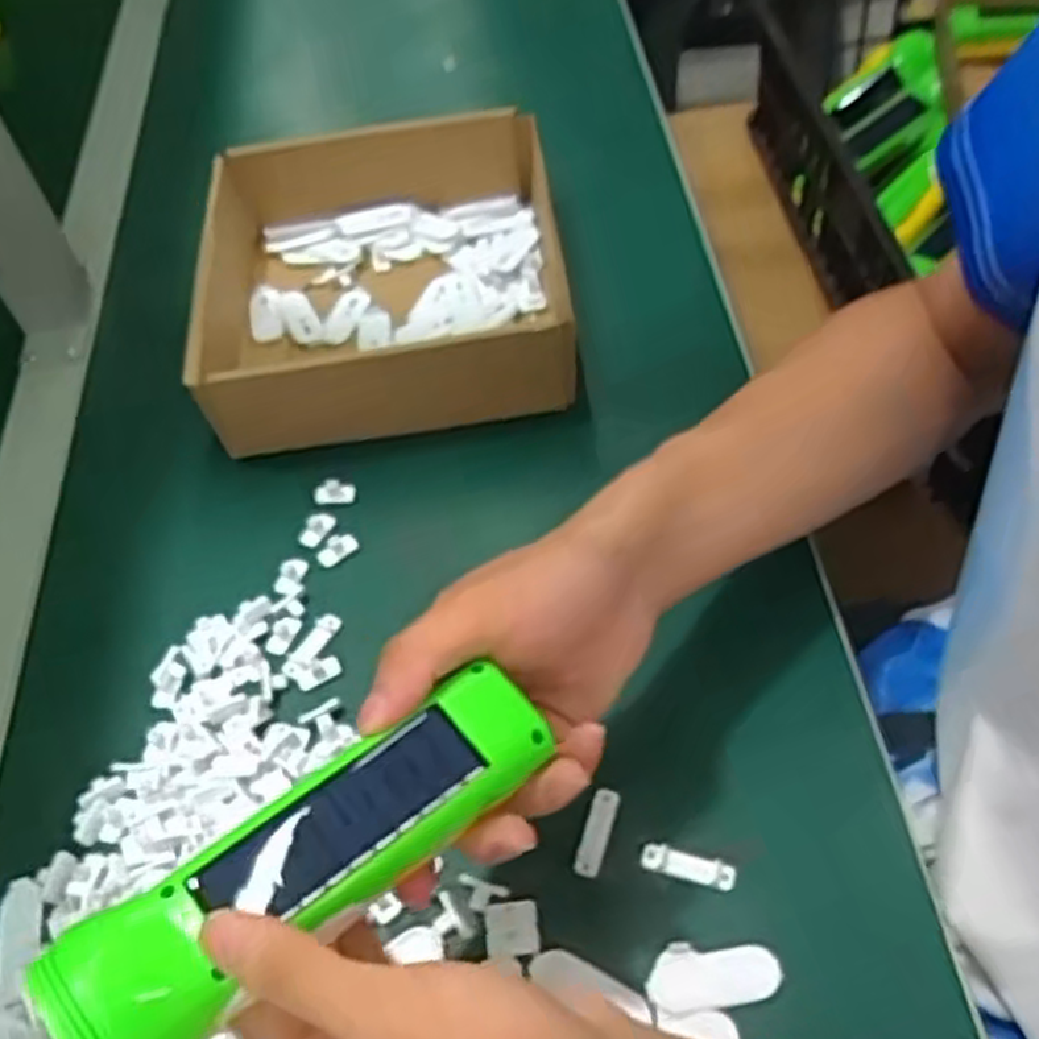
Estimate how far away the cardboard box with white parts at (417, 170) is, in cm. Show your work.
Edges: (184, 352), (571, 291)
True size ≈ 23.5 cm
Size in pixels = √((571 − 184)² + (352 − 291)²) = 392 px
Focal length ≈ 1050 px
Depth = focal length × true size / size in pixels = 1050 × 23.5 / 392 = 62.9 cm
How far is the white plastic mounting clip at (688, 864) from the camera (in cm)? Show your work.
Edges: (640, 853), (736, 880)
True size ≈ 4.1 cm
Size in pixels = √((736 − 640)² + (880 − 853)²) = 100 px
Depth = focal length × true size / size in pixels = 1050 × 4.1 / 100 = 43.0 cm
